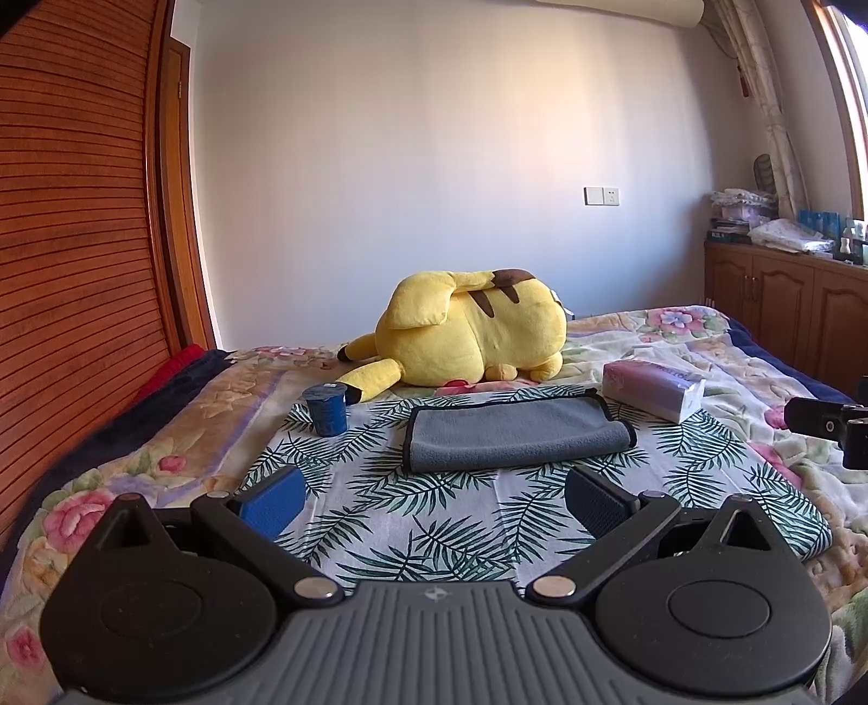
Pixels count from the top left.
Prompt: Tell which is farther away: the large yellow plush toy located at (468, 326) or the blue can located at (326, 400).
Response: Probably the large yellow plush toy.

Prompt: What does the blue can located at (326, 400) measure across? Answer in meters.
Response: My estimate is 0.054 meters.

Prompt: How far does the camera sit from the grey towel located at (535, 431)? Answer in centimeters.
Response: 52.4 centimeters.

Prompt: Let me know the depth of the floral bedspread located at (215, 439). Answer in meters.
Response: Looks like 0.581 meters.

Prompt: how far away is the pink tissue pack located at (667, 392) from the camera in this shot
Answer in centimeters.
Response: Looks like 51.6 centimeters.

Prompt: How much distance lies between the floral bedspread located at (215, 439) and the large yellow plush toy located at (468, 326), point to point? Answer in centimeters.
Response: My estimate is 49.8 centimeters.

